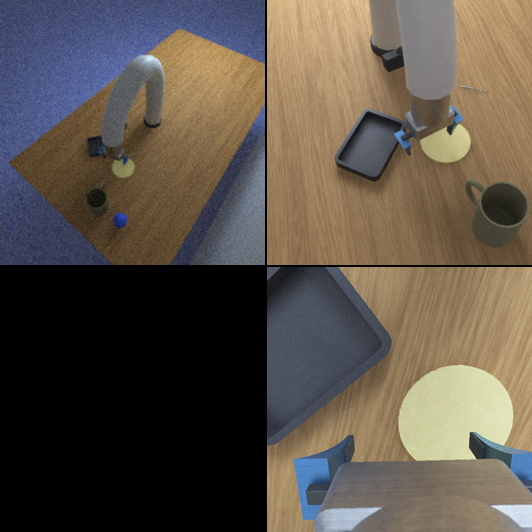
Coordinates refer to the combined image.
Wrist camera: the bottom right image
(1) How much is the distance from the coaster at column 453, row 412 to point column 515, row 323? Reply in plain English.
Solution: approx 8.4 cm
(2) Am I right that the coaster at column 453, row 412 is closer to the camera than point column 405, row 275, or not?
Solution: no
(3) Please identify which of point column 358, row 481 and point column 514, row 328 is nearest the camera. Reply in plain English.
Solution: It's point column 358, row 481.
